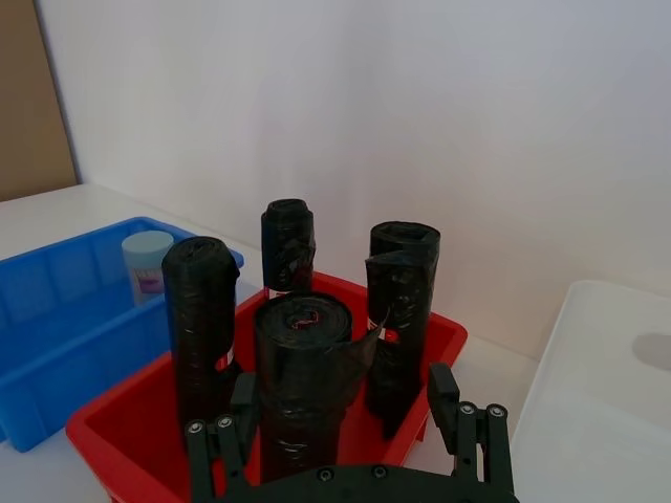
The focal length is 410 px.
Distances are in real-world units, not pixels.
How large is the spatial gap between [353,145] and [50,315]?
36.8 centimetres

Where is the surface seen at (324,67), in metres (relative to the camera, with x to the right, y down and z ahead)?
(-0.009, -0.195, 0.433)

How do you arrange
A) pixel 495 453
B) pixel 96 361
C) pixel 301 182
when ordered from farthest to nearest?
pixel 301 182
pixel 96 361
pixel 495 453

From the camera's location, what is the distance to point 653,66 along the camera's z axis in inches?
11.43

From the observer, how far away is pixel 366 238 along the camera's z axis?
1.595 ft

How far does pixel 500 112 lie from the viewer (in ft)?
1.169

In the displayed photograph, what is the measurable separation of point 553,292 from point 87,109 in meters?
0.771

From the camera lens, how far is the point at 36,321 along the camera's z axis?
420 millimetres

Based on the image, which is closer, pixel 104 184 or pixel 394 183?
pixel 394 183

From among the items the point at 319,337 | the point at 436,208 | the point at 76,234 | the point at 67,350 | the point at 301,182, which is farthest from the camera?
the point at 76,234

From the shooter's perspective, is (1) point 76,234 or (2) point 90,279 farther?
(1) point 76,234

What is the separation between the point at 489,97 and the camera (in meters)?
0.357

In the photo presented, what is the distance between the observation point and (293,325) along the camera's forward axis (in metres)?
0.186

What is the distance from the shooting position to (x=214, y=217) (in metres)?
0.628

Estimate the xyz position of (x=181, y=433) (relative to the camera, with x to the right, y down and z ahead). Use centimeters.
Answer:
(-10.9, 13.1, 29.5)

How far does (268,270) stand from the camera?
0.326m

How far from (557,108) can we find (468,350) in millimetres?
245

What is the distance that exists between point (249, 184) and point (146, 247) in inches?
7.43

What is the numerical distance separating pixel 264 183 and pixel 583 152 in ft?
1.185

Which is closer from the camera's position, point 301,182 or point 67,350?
point 67,350

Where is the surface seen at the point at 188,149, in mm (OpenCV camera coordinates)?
(-213, -151, 603)

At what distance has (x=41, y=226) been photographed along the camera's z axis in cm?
62.3

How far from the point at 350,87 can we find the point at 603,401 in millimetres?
371
